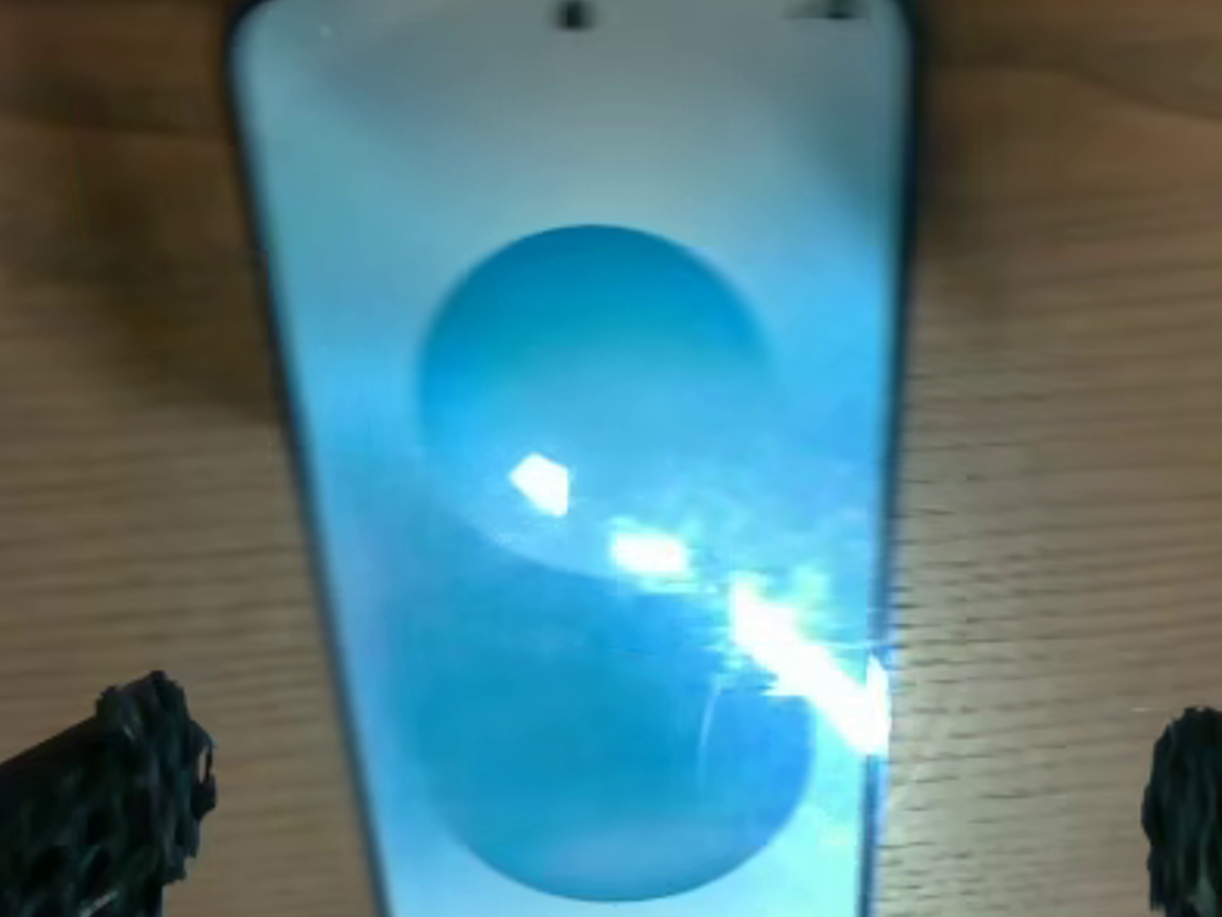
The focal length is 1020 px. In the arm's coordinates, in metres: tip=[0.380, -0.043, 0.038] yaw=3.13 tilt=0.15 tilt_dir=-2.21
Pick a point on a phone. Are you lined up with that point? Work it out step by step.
Phone: pixel (575, 154)
Spot straight below the gripper: (642, 572)
Error right in the picture ~ -0.008 m
Error up in the picture ~ 0.053 m
Picture right, in the arm's axes = (cos(yaw), sin(yaw)) = (cos(3.13), sin(3.13)) = (-1.000, 0.012)
Picture up, in the arm's axes = (-sin(yaw), cos(yaw)) = (-0.012, -1.000)
Move = error right * picture right + error up * picture up = -0.008 * (-1.000, 0.012) + 0.053 * (-0.012, -1.000) = (0.007, -0.053) m
Goal = tip + move = (0.380, -0.043) + (0.007, -0.053) = (0.387, -0.096) m
Length of the move = sqrt(0.007**2 + (-0.053)**2) = 0.053 m
Lined up (within 0.02 m)? 0.053 >= 0.02, so no
